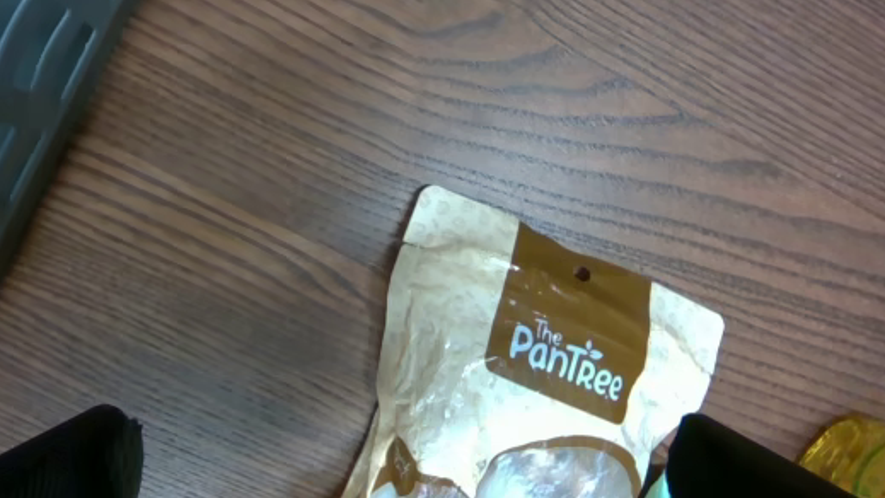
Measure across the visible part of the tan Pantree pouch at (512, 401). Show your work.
Actual size ≈ 12.4 cm
Edges: (380, 367), (661, 440)
Size in pixels = √((661 − 380)² + (440 − 367)²) = 290 px
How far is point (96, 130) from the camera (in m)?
0.222
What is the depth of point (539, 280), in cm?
22.2
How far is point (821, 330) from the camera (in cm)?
26.0
